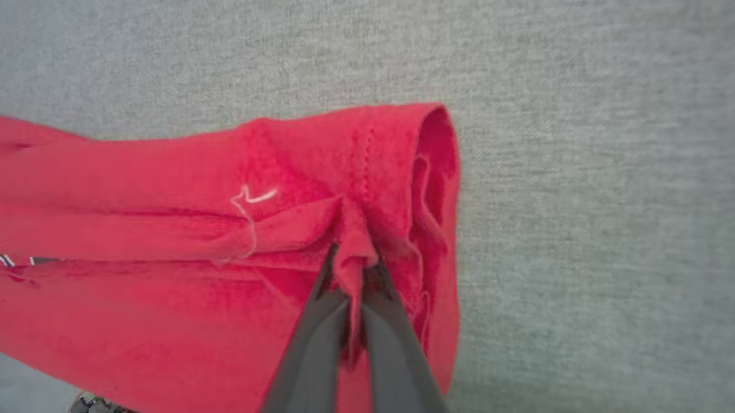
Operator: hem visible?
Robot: yes
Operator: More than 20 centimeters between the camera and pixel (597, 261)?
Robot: no
